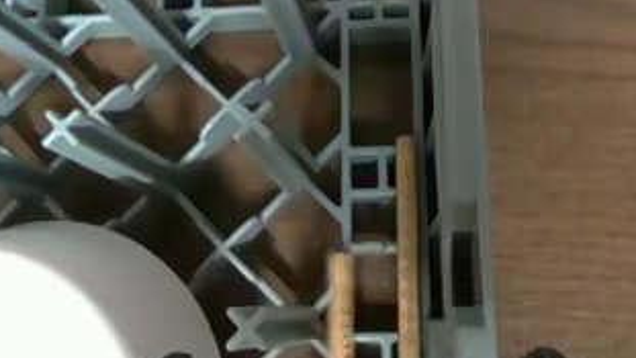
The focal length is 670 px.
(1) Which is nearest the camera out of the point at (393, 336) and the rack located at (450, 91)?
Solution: the rack located at (450, 91)
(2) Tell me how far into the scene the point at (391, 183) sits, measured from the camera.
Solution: 24.5 centimeters
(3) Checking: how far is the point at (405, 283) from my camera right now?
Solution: 22.7 centimeters
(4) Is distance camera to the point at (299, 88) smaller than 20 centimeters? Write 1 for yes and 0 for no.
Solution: 0
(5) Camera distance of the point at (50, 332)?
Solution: 16.9 centimeters
